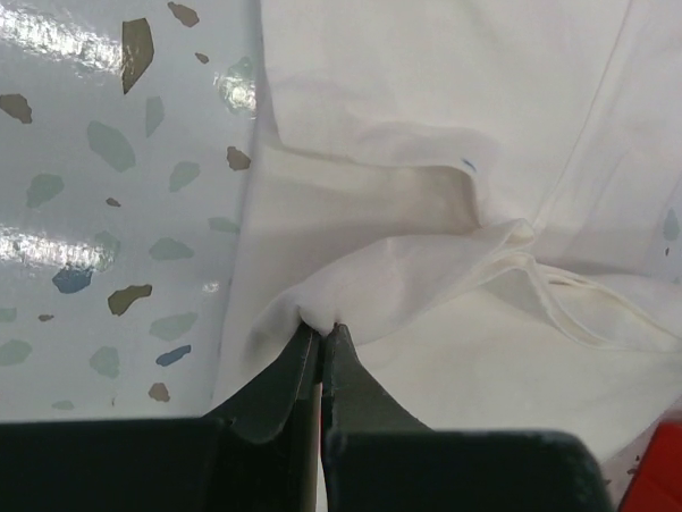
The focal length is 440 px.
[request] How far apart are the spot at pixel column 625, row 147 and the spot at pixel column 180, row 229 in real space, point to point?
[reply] 0.241 m.
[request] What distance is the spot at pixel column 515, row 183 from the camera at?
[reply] 0.220 m.
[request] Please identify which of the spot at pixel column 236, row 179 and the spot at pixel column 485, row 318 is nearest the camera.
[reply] The spot at pixel column 236, row 179.
